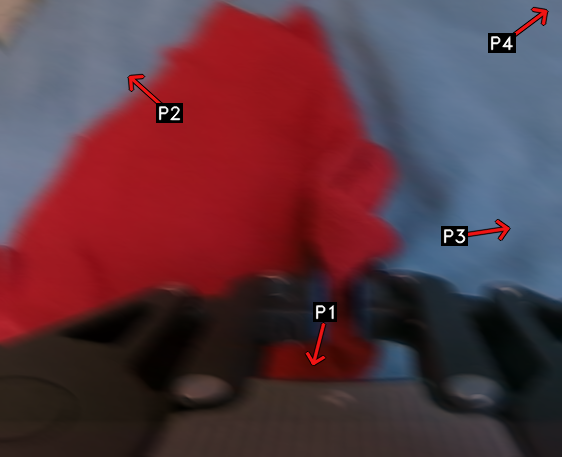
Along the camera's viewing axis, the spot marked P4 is 164 mm out.
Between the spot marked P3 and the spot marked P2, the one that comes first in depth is the spot marked P3.
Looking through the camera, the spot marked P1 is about 144 mm away.
